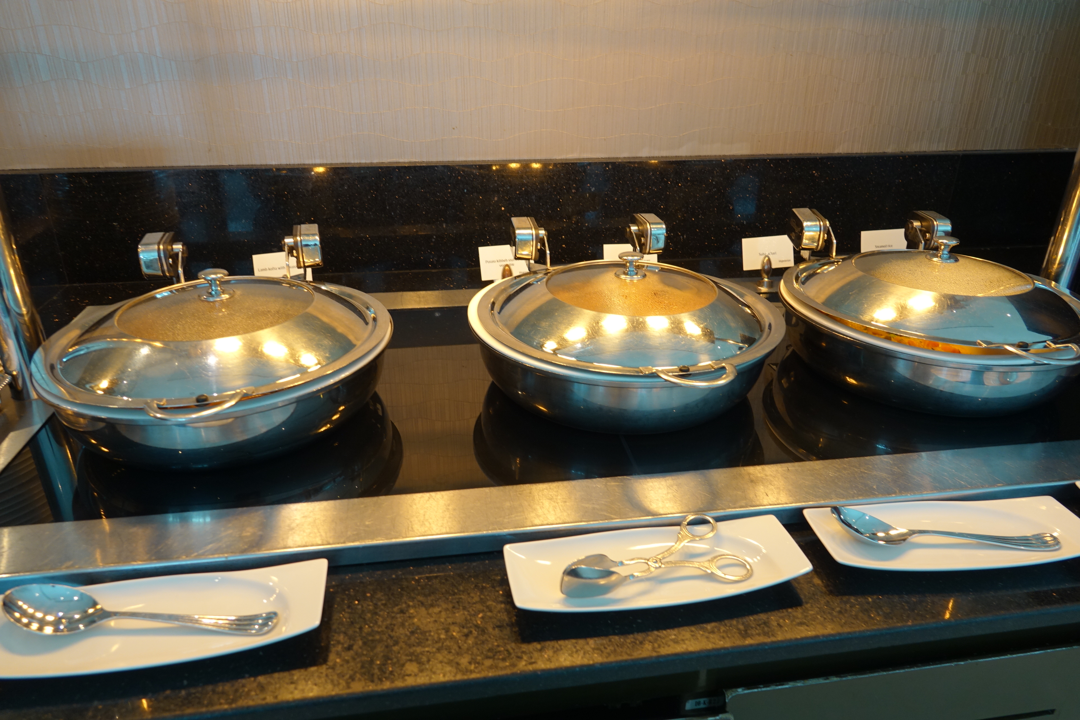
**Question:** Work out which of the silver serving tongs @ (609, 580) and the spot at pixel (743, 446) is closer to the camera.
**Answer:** The silver serving tongs @ (609, 580).

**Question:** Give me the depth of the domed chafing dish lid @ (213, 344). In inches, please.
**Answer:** Around 37.5 inches.

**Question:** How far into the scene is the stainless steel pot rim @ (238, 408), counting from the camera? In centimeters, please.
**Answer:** Around 90.2 centimeters.

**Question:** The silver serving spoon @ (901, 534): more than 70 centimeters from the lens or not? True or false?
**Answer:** True.

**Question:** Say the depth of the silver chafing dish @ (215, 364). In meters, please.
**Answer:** Around 0.937 meters.

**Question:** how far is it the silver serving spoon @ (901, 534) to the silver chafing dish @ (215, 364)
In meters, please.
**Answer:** Around 0.748 meters.

